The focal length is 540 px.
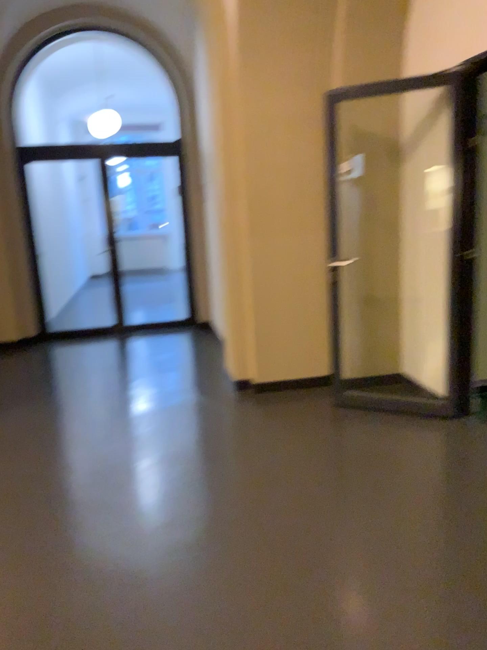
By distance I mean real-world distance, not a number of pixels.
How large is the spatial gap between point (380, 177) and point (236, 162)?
3.55 ft

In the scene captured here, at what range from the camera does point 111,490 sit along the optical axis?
292cm

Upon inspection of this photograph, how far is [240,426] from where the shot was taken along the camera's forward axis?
3.63 m

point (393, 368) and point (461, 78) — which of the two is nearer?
point (461, 78)

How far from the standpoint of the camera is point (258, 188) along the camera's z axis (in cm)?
408

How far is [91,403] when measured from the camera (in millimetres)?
4141

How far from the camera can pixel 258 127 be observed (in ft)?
13.1

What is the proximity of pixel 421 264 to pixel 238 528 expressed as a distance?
2383mm

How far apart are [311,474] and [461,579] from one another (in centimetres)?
98

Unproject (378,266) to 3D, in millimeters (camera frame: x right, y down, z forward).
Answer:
(1004, -379, 4027)

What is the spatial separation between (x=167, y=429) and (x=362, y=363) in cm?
154

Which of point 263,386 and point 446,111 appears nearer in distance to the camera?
point 446,111

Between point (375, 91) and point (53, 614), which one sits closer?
point (53, 614)

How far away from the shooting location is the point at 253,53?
3.86m

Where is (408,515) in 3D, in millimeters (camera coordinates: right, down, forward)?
(764, 908, 2502)

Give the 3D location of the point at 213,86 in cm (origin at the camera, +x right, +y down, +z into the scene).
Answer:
(-21, -165, 387)

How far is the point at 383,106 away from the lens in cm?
392

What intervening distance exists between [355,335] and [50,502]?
92.0 inches

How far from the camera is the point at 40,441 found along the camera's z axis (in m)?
3.56

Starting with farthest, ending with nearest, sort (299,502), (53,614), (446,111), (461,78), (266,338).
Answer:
(266,338) → (446,111) → (461,78) → (299,502) → (53,614)

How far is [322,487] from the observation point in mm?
2801

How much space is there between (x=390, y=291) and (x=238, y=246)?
46.8 inches

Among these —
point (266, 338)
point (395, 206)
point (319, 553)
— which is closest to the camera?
point (319, 553)
